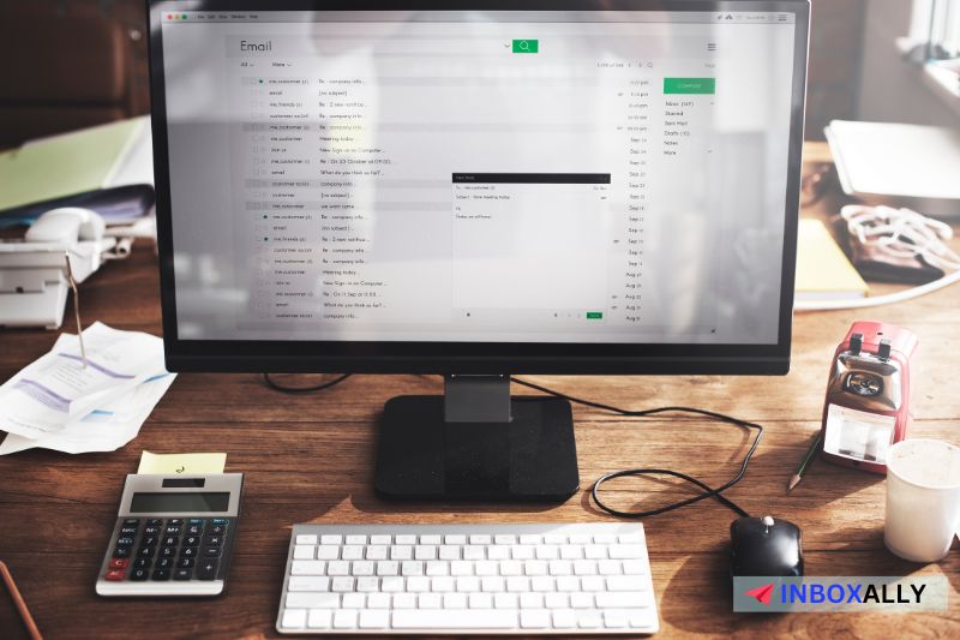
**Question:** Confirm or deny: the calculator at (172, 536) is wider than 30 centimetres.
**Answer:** no

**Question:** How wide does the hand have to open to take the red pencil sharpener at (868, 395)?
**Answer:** I'd put it at 7.1 centimetres.

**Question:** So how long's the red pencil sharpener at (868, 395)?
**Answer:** Around 12.4 centimetres, longest side.

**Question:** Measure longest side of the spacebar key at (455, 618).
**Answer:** 9.1 centimetres end to end.

